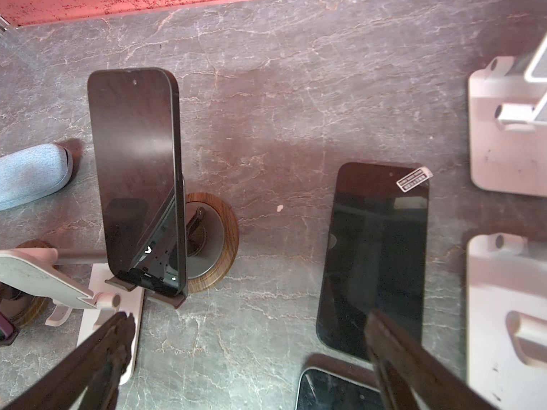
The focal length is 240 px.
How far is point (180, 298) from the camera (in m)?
0.180
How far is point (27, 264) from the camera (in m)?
0.150
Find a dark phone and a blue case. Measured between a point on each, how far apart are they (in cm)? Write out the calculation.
Dark phone: at (325, 391), depth: about 17.4 cm
Blue case: at (31, 173), depth: about 30.6 cm
Gap in the image plane: about 36.2 cm
Depth gap = 30.6 - 17.4 = 13.2 cm
Distance = sqrt(gap in the image plane^2 + depth gap^2) = sqrt(36.2^2 + 13.2^2) = 38.5 cm
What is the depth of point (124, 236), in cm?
18.6
